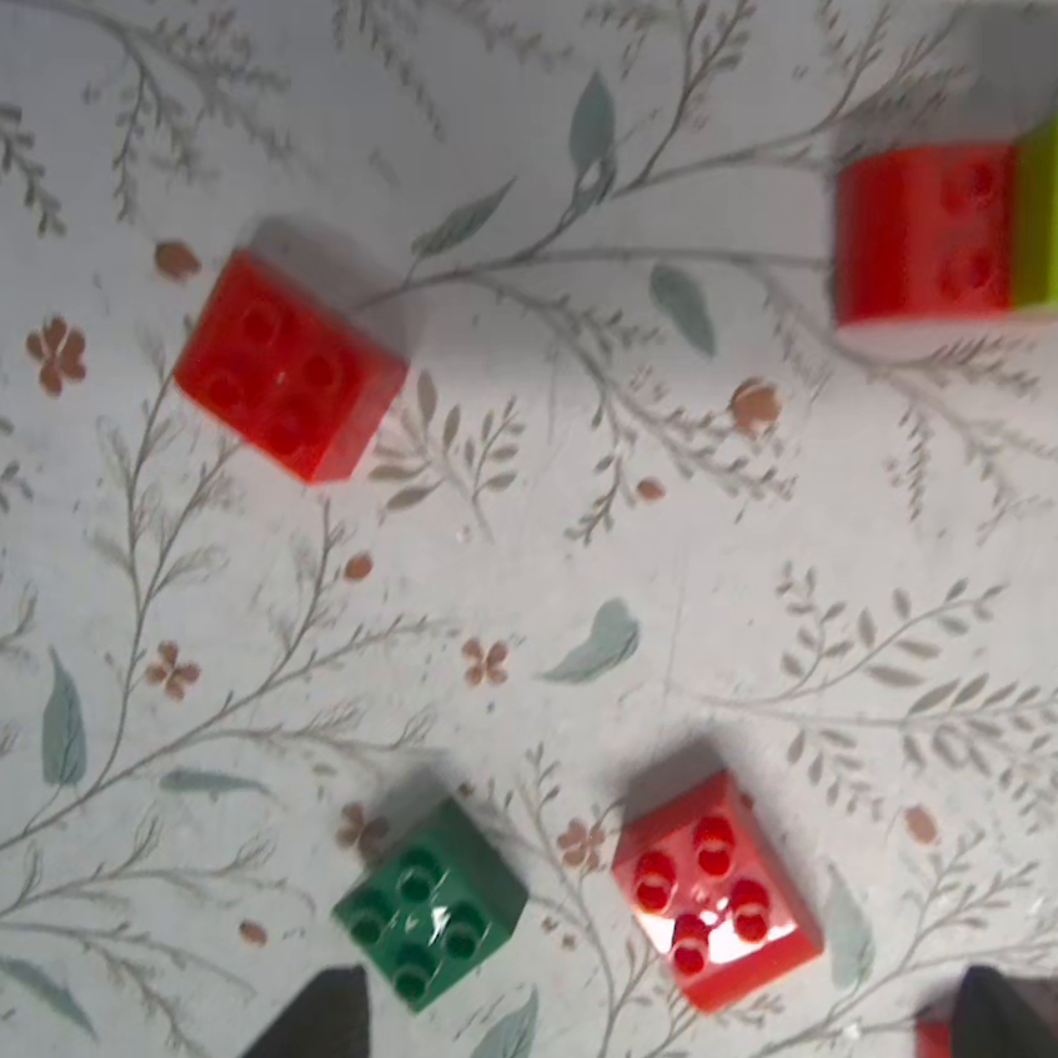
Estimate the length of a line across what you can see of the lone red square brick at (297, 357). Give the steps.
Actual span ≈ 3.4 cm
Edges: (240, 438), (331, 311)
Apparent span = sqrt((331 - 240)^2 + (438 - 311)^2) = 156 px
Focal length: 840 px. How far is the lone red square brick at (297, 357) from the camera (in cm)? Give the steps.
Distance from the camera = focal length * actual span / apparent span = 840 * 3.4 / 156 = 18.3 cm
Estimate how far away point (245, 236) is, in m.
0.204
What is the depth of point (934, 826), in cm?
20.4
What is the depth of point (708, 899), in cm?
19.2
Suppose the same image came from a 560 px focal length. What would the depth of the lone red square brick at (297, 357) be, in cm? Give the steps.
Distance from the camera = focal length * actual span / apparent span = 560 * 3.4 / 156 = 12.2 cm
